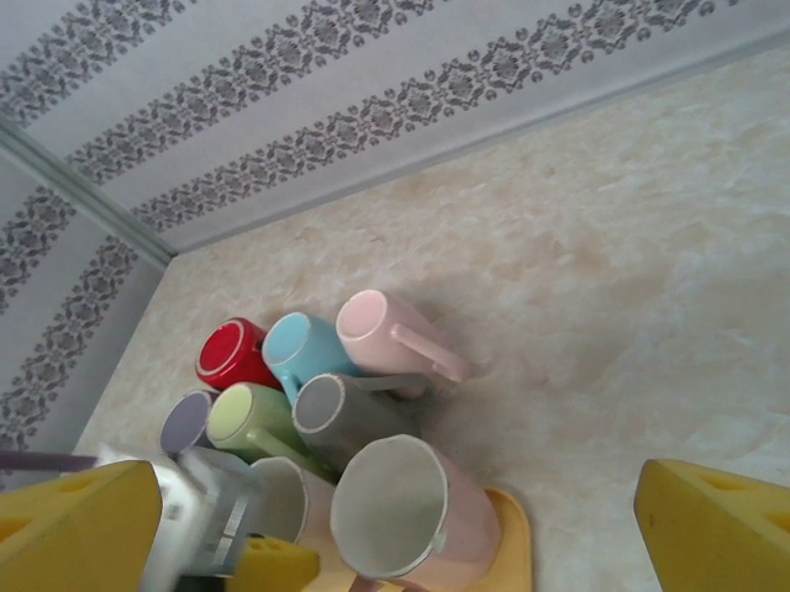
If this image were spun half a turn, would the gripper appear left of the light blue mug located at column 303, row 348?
yes

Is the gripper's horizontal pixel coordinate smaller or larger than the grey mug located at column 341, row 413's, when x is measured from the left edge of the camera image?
larger

